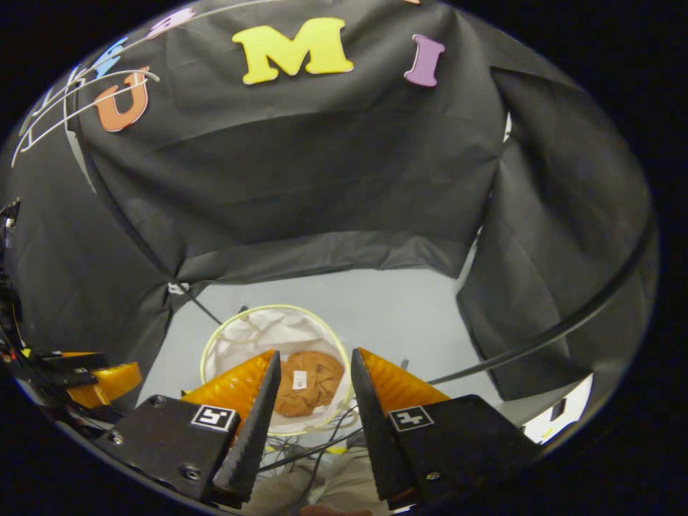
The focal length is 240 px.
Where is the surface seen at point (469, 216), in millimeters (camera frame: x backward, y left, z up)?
(-933, -581, 219)

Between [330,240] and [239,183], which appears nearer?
[239,183]

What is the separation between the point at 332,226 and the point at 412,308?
58.9 centimetres

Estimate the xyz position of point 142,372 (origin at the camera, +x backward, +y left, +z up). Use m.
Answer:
(-0.818, 1.208, -0.805)

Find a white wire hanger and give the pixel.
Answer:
[70,107]

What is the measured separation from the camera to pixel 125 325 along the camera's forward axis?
78.9 centimetres

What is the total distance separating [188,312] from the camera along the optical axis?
113.7 cm

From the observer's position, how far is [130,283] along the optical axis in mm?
773

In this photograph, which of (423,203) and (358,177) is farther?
(423,203)

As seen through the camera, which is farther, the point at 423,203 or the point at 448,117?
the point at 423,203

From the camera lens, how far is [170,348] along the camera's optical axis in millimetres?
971

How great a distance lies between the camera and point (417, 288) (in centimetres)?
114.1

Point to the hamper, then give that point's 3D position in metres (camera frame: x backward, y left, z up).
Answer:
[246,332], at (-0.572, 0.268, -0.240)

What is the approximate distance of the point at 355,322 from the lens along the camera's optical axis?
1057mm

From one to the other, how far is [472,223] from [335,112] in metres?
0.80

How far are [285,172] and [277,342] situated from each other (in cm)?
65.0

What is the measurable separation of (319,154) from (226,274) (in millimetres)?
874

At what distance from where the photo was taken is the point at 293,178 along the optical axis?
0.77m

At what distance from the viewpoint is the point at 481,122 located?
63.2cm
